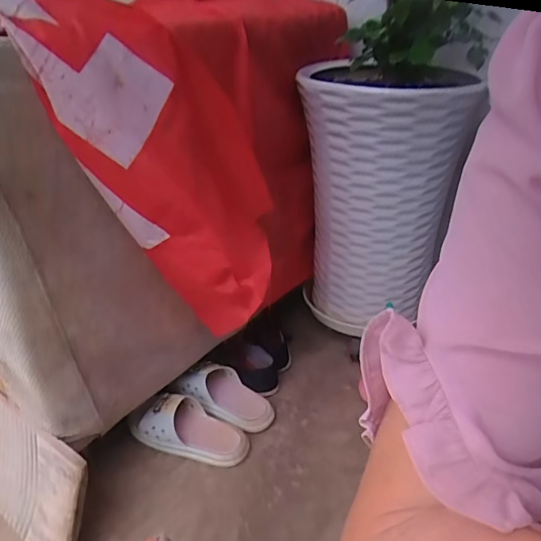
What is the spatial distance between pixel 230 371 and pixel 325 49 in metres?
0.70

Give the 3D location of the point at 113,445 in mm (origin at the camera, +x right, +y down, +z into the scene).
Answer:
(-297, 330, 897)

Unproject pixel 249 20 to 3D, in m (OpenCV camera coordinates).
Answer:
(-0.028, -0.342, 0.650)

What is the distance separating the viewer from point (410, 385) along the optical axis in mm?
209

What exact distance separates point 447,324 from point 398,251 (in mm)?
780

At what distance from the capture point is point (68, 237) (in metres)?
0.61

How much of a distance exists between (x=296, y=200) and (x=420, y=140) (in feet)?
0.86

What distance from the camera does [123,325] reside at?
74.0 centimetres

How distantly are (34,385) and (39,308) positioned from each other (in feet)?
0.41

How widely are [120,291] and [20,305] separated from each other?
0.14m

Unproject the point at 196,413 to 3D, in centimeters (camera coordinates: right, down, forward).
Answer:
(-14.4, 27.8, 92.4)

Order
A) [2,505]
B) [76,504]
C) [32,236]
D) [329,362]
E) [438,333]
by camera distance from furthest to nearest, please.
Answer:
[329,362]
[2,505]
[76,504]
[32,236]
[438,333]

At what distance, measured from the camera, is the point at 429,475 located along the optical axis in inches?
7.55

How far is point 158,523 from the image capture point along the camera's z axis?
75.9 centimetres

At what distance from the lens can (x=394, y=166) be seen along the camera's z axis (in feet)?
2.78

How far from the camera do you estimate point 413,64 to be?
0.81 m

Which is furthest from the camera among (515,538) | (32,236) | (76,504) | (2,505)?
(2,505)

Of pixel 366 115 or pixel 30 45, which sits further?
pixel 366 115

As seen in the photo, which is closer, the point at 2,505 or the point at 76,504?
the point at 76,504

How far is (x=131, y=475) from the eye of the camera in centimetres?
83.8

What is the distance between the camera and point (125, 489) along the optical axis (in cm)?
81.6

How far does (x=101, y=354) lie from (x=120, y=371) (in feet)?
0.18

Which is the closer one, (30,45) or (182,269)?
(30,45)
